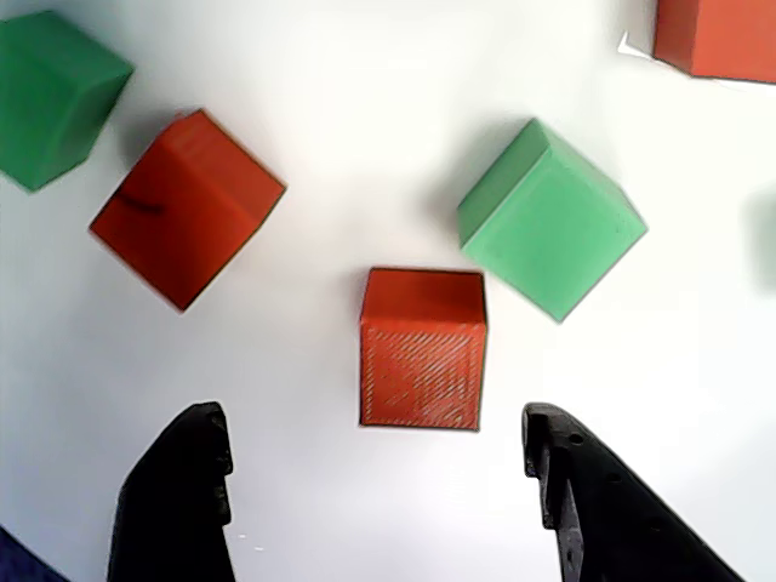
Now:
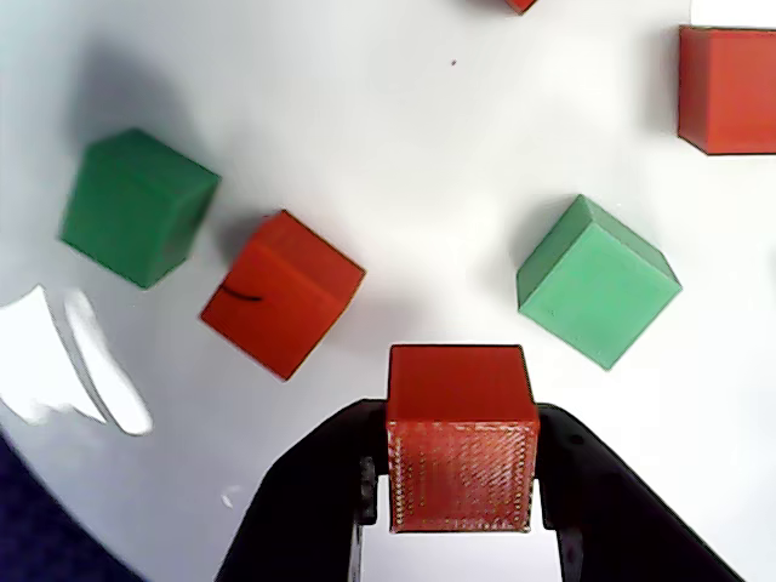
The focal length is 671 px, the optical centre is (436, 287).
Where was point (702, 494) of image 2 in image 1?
[653, 469]
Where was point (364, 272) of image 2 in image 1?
[284, 187]
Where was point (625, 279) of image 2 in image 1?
[587, 214]
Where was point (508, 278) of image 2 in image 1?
[448, 211]
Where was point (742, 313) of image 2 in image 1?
[712, 270]
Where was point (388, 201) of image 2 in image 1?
[322, 112]
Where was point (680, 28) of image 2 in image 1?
out of view
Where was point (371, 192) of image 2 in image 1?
[304, 101]
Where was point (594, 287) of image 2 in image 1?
[552, 221]
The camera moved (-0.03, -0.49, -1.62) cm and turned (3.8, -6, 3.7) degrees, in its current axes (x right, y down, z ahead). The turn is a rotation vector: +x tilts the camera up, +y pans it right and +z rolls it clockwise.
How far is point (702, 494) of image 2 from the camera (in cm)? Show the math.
Match in image 1: (653, 469)
Lens distortion: too large to triangulate
Depth by eye ≈ 14.7 cm
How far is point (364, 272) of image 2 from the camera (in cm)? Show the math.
Match in image 1: (284, 187)
Lens distortion: small
Without the rotation = (284, 187) rotated by (-3.8, 6, -3.7) degrees = (353, 241)
Shift in y = 241 − 272 = -31 px
Pixels from centre = 241 − 287 = -46 px
Depth = (focal length × move down − pixels from centre × move ahead) ÷ shift = (671 × (-0.49) − (-46) × (-1.62)) ÷ (-31) = (-328.79 − 74.52) ÷ (-31) = -403.31 ÷ (-31) = 13.0 cm
